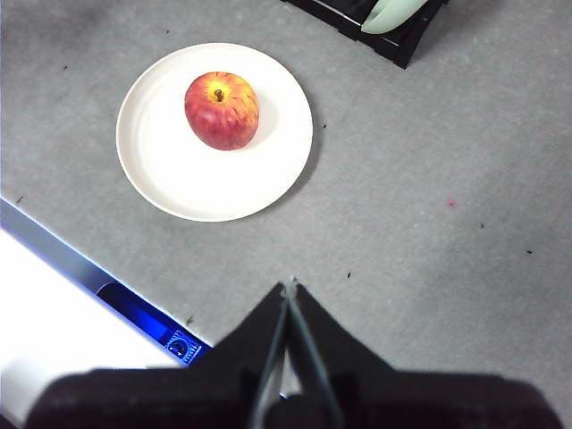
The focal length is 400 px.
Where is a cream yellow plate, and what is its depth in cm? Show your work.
Location: (179, 179)
Endpoints: (116, 132), (313, 132)
Span in pixels = 313 - 116 = 197 px
Actual span: about 20.3 cm
Depth = focal length * actual span / span in pixels = 400 * 20.3 / 197 = 41.2 cm
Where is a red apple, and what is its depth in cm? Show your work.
Location: (222, 111)
Endpoints: (221, 71), (221, 150)
Span in pixels = 150 - 71 = 79 px
Actual span: about 7.3 cm
Depth = focal length * actual span / span in pixels = 400 * 7.3 / 79 = 37.0 cm
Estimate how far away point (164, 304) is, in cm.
39.6
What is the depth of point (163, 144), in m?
0.429
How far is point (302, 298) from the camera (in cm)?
10.7
